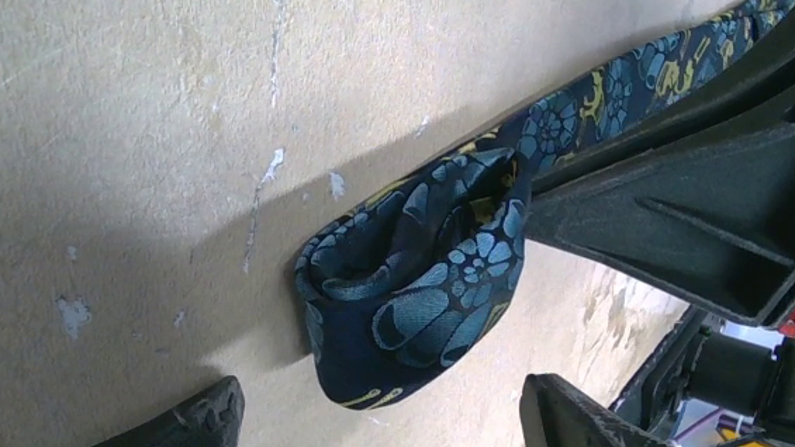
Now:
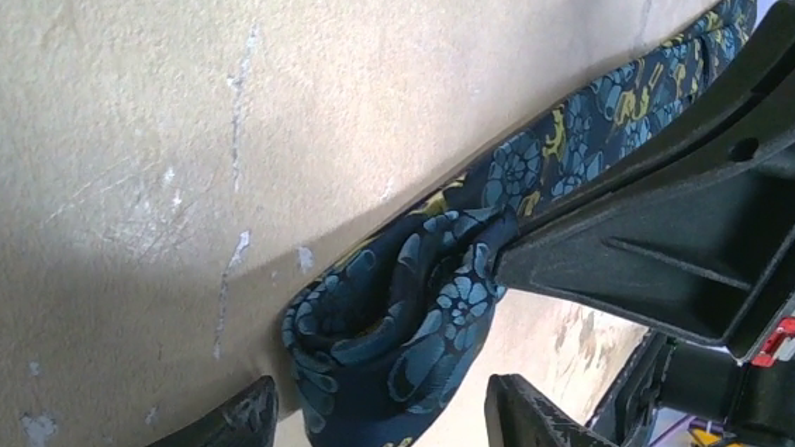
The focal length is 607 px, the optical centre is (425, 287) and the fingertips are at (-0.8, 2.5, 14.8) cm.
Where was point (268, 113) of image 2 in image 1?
[307, 31]
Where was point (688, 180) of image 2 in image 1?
[736, 140]
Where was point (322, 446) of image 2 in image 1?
[322, 377]
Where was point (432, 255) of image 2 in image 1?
[444, 206]
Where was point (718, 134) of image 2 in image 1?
[774, 92]
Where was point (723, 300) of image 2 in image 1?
[763, 275]
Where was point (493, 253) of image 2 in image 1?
[525, 209]
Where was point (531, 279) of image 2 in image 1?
[557, 233]
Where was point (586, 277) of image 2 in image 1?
[615, 238]
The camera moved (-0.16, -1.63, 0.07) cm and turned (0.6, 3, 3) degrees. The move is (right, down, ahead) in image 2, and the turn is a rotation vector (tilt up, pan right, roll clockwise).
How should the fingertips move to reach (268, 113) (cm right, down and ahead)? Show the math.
In image 1: (307, 31)
Lens distortion: small
Without the rotation = (307, 31) rotated by (-0.6, -3, -3) degrees = (261, 43)
Disparity in y = 43 − 113 = -70 px
Pixels from centre = 43 − 287 = -244 px
Depth = (focal length × move down − pixels from centre × move ahead) ÷ disparity = (607 × (-1.63) − (-244) × 0.07) ÷ (-70) = (-989.41 − (-17.08)) ÷ (-70) = -972.33 ÷ (-70) = 13.9 cm
Right of the camera = (x − centre x) × depth ÷ focal length = (268 − 425) × 13.9 ÷ 607 = -3.6 cm
Down from the camera = (y − centre y) × depth ÷ focal length = (113 − 287) × 13.9 ÷ 607 = -4.0 cm
From the fingertips = (right, down, depth) − fingertips = (-3.6, -4.0, 13.9) − (-0.8, 2.5, 14.8) = (-2.8, -6.5, -0.9) cm
Between the fingers? no
